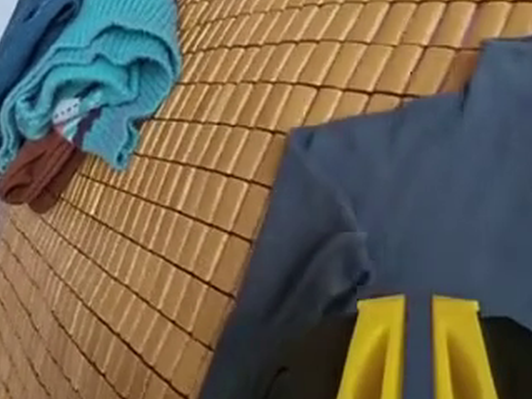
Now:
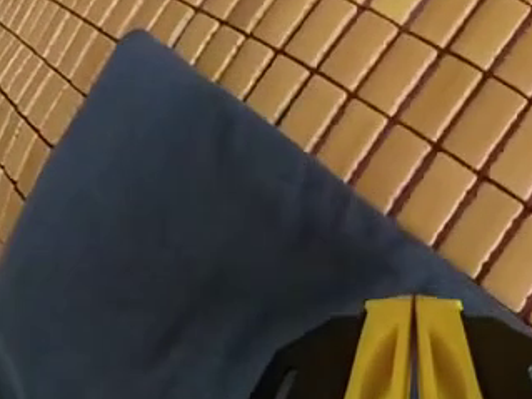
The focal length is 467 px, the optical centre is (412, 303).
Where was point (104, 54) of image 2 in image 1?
[219, 309]
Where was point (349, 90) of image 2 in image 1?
hidden
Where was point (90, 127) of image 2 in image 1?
[221, 383]
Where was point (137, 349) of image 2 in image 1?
out of view
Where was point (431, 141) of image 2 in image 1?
out of view
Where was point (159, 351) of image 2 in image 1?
out of view
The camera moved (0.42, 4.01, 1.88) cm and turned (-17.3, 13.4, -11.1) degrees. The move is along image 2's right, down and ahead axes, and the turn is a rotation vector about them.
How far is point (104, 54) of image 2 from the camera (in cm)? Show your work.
Same point in image 1: (219, 309)
Lens distortion: too large to triangulate
Estimated depth ~ 21.8 cm
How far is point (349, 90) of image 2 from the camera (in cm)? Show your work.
Same point in image 1: hidden, so can't triangulate
Estimated depth ~ 18.6 cm
